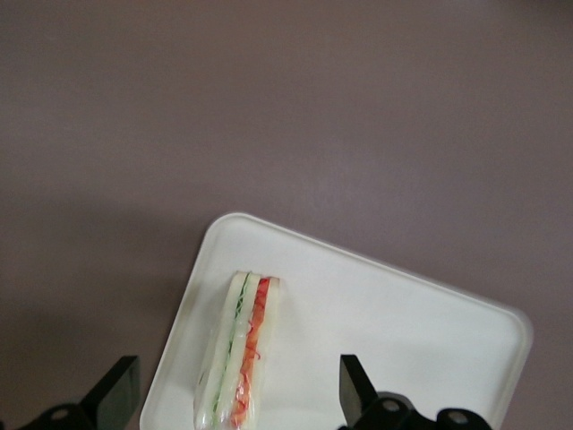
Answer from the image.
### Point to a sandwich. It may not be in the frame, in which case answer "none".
(239, 349)

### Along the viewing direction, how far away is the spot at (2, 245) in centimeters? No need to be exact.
around 35 cm

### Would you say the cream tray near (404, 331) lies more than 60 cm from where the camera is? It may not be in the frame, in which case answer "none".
nope

